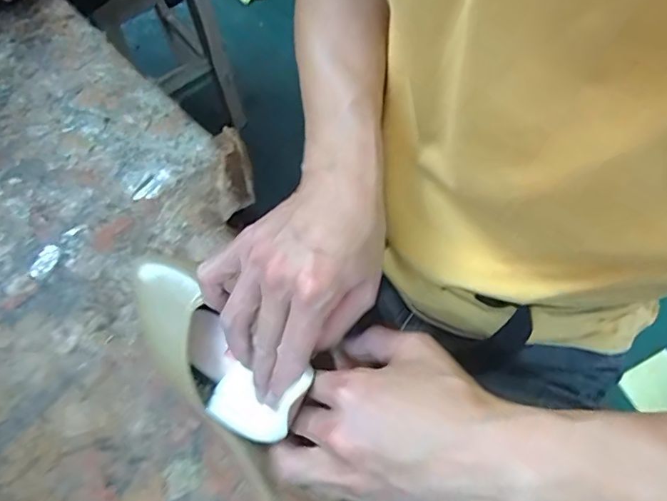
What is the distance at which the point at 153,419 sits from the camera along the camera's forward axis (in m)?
0.380

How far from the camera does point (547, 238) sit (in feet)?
1.053

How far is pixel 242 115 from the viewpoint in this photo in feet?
4.354

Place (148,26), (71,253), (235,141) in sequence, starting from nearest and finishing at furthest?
(71,253), (235,141), (148,26)

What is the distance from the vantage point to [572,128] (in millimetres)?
252

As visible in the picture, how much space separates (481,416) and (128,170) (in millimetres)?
355

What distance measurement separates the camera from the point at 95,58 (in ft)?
1.691

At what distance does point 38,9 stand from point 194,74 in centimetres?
59.9

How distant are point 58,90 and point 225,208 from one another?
217 millimetres

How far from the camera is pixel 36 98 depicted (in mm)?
496

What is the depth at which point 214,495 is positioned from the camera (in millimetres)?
358

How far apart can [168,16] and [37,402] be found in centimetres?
118.3

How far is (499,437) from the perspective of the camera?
0.266m

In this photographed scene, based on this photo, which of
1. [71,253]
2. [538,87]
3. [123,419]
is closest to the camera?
[538,87]

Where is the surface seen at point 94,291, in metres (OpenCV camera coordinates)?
(-0.190, 0.032, 0.411)

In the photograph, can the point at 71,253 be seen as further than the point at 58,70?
No

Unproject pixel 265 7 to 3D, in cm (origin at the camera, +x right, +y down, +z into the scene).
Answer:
(-21.3, -76.7, 159.1)

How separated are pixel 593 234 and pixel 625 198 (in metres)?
0.036

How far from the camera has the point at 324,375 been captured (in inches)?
12.44

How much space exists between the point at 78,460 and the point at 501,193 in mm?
340

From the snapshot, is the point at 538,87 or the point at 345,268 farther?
the point at 345,268

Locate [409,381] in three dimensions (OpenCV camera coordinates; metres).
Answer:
(0.044, 0.075, 0.294)

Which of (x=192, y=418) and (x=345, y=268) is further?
(x=192, y=418)
